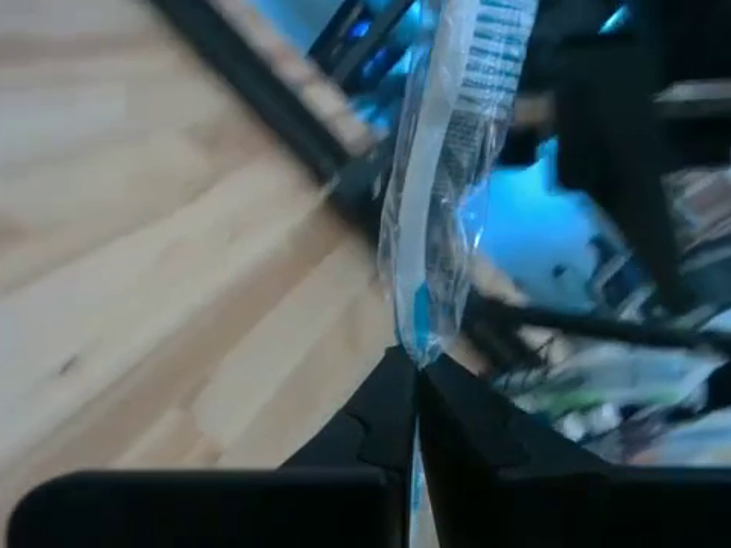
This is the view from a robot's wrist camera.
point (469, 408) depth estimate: 7.4 centimeters
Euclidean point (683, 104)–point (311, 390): 30.3 centimeters
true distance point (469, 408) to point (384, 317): 41.6 centimeters
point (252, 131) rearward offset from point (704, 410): 9.1 centimeters
